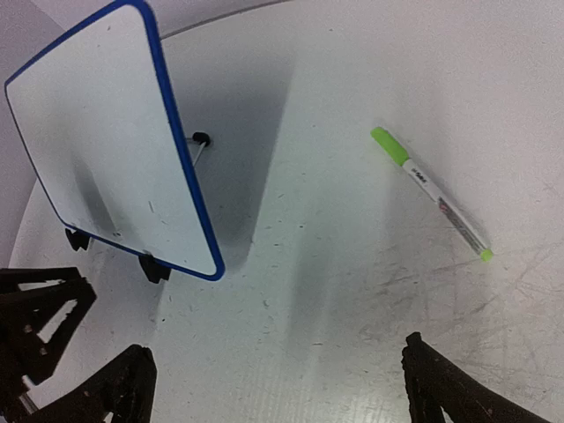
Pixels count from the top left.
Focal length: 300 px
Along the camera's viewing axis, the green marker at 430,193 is 216 mm out.
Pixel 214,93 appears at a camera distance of 365 mm.
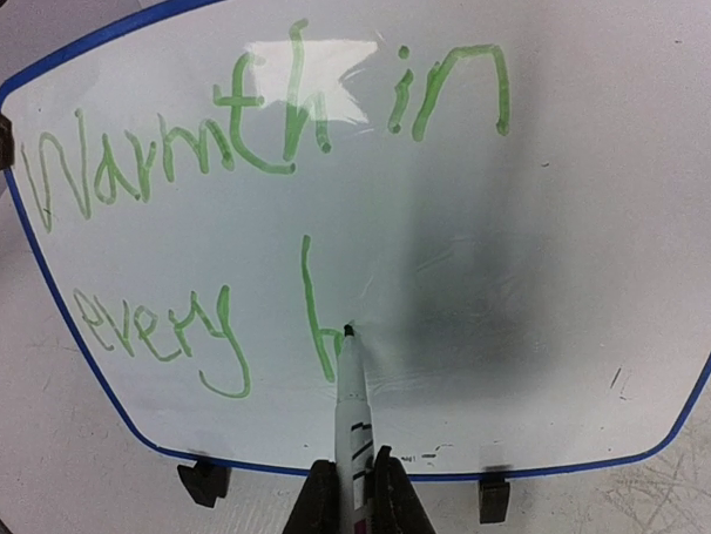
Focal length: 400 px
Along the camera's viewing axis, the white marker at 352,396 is 108 mm out.
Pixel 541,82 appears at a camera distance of 93 mm.
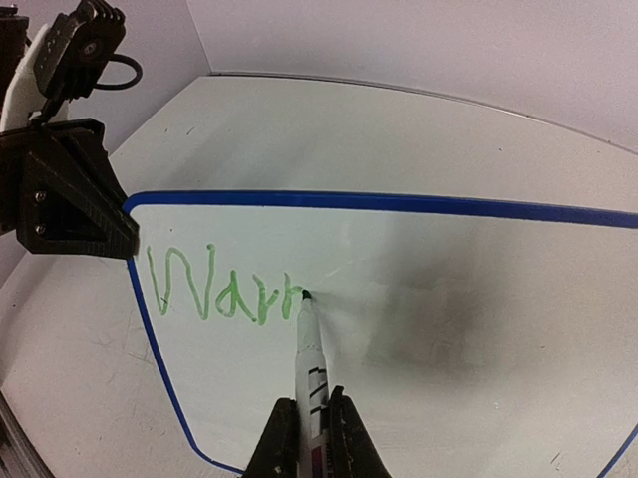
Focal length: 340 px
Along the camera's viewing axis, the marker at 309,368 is 101 mm out.
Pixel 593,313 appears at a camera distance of 107 mm.
